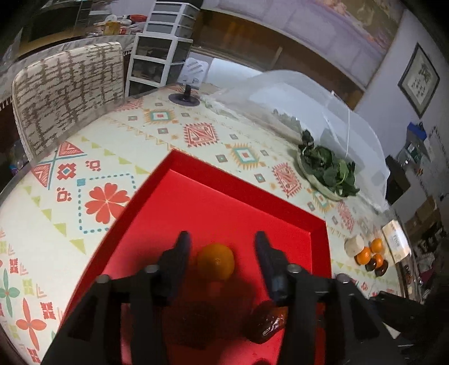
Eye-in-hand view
> Which of the red tray @ x=241, y=180 or the dark date @ x=269, y=323 is the shorter distance from the camera?
The dark date.
> Estimate the orange @ x=215, y=261's real width, not how big it looks in the image. No need to be exact. Say it as you would aloud.
Three centimetres.
> What's the z-distance of the orange @ x=215, y=261 from the camera? No need to be exact. Say it as you would aloud.
Thirteen centimetres.
